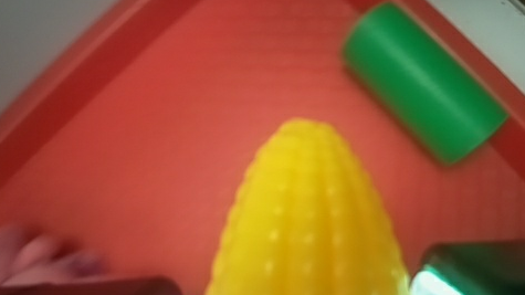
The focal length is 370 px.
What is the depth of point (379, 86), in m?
0.149
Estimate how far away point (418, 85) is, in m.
0.137
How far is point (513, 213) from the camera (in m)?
0.153
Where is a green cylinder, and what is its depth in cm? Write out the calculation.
Position in the image: (411, 73)
Endpoints: (392, 110), (448, 54)
Apparent size = sqrt((448 - 392)^2 + (110 - 54)^2) = 79 px
True size ≈ 2.9 cm
Depth = focal length * true size / apparent size = 370 * 2.9 / 79 = 13.6 cm
